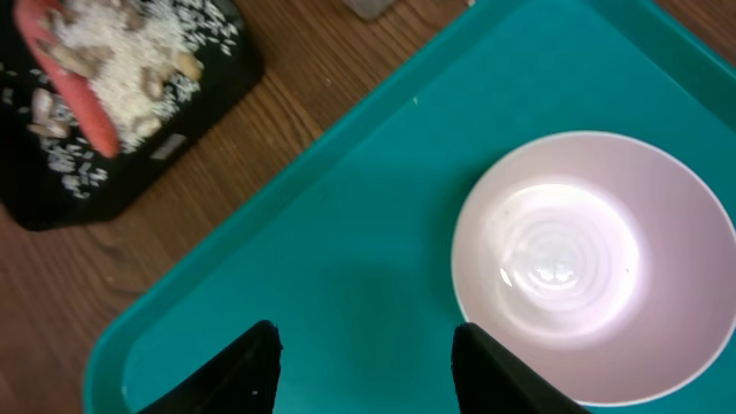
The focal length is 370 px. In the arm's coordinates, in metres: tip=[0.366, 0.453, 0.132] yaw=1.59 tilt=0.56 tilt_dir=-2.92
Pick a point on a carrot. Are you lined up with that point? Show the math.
Carrot: at (70, 84)
Going straight down, the gripper lands at: (393, 288)
Error right in the image: about -0.219 m
Error up in the image: about 0.133 m
Image right, in the arm's axes = (cos(yaw), sin(yaw)) = (cos(1.59), sin(1.59)) = (-0.019, 1.000)
Image up, in the arm's axes = (-sin(yaw), cos(yaw)) = (-1.000, -0.019)
Move = error right * image right + error up * image up = -0.219 * (-0.019, 1.000) + 0.133 * (-1.000, -0.019) = (-0.129, -0.222) m
Goal = tip + move = (0.366, 0.453) + (-0.129, -0.222) = (0.237, 0.231) m
Length of the move = sqrt((-0.129)^2 + (-0.222)^2) = 0.257 m
Lined up (within 0.02 m)? 0.257 >= 0.02, so no
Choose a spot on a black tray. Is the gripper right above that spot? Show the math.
Black tray: at (47, 205)
Going straight down, the gripper lands at: (393, 288)
Error right in the image: about -0.237 m
Error up in the image: about 0.052 m
Image right, in the arm's axes = (cos(yaw), sin(yaw)) = (cos(1.59), sin(1.59)) = (-0.019, 1.000)
Image up, in the arm's axes = (-sin(yaw), cos(yaw)) = (-1.000, -0.019)
Move = error right * image right + error up * image up = -0.237 * (-0.019, 1.000) + 0.052 * (-1.000, -0.019) = (-0.047, -0.238) m
Goal = tip + move = (0.366, 0.453) + (-0.047, -0.238) = (0.319, 0.215) m
Length of the move = sqrt((-0.047)^2 + (-0.238)^2) = 0.243 m
Lined up (within 0.02 m)? 0.243 >= 0.02, so no
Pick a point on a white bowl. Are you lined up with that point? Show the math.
White bowl: at (593, 245)
Going straight down, the gripper lands at: (393, 288)
Error right in the image: about 0.114 m
Error up in the image: about 0.026 m
Image right, in the arm's axes = (cos(yaw), sin(yaw)) = (cos(1.59), sin(1.59)) = (-0.019, 1.000)
Image up, in the arm's axes = (-sin(yaw), cos(yaw)) = (-1.000, -0.019)
Move = error right * image right + error up * image up = 0.114 * (-0.019, 1.000) + 0.026 * (-1.000, -0.019) = (-0.028, 0.114) m
Goal = tip + move = (0.366, 0.453) + (-0.028, 0.114) = (0.338, 0.567) m
Length of the move = sqrt((-0.028)^2 + 0.114^2) = 0.117 m
Lined up (within 0.02 m)? 0.117 >= 0.02, so no
